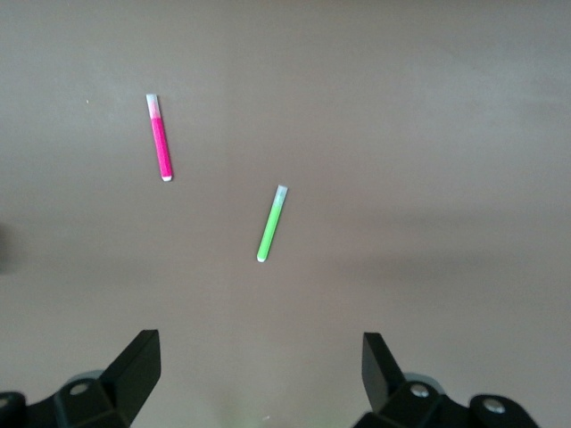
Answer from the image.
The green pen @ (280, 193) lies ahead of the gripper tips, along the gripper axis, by 16 in.
